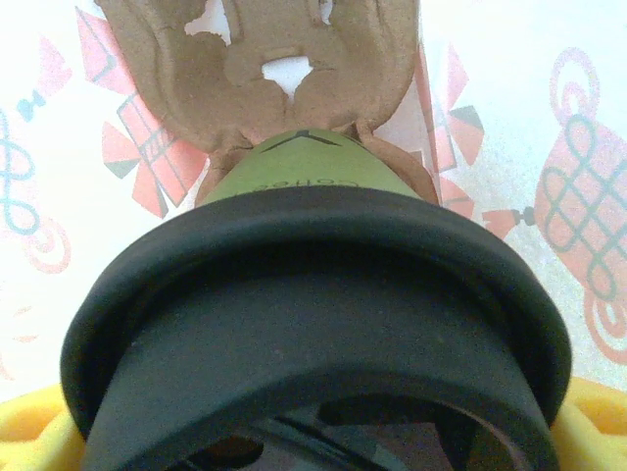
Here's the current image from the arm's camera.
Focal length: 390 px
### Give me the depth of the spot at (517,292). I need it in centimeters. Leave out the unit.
6.4

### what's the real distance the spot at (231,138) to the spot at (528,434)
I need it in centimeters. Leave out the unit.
16.1

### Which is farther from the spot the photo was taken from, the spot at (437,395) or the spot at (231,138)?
spot at (231,138)

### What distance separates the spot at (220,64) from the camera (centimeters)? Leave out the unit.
17.7

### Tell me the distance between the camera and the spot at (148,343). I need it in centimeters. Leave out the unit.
6.1

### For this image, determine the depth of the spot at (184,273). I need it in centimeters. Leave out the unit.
6.5

